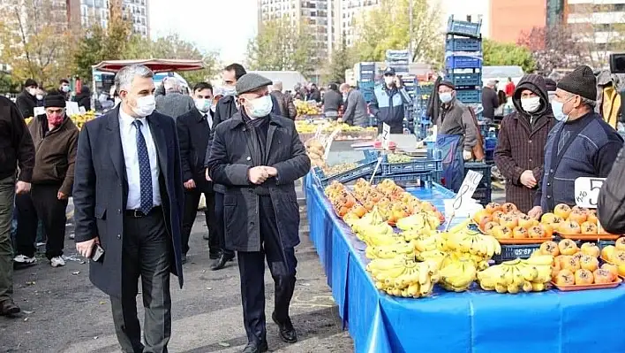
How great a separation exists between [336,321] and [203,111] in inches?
132

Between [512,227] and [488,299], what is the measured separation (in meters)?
0.74

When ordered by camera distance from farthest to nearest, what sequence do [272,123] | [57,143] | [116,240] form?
1. [57,143]
2. [272,123]
3. [116,240]

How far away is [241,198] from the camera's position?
4797 millimetres

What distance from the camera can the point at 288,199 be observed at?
4.88 metres

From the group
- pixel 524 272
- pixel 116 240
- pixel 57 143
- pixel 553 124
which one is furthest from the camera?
pixel 57 143

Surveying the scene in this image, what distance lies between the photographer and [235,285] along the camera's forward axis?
270 inches

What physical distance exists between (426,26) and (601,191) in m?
51.4

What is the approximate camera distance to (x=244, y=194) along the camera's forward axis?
189 inches

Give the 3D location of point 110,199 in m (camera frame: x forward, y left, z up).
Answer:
(4.18, 1.21, -0.14)

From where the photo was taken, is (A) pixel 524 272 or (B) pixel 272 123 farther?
(B) pixel 272 123

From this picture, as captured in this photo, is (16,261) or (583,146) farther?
(16,261)

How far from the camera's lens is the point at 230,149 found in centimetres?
487

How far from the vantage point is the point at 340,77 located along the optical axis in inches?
2766

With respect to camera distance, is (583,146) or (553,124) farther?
(553,124)

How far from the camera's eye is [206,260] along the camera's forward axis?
7.95 m

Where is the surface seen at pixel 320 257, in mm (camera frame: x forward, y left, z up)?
(6742, -81, -784)

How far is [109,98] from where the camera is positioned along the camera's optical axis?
26.3m

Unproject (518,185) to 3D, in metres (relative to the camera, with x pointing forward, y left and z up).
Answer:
(6.09, -1.80, -0.08)

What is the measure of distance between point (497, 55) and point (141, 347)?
58.5 m

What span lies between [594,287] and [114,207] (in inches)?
106

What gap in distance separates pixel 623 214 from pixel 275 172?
2892 mm

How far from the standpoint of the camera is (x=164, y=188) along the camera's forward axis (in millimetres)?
4355
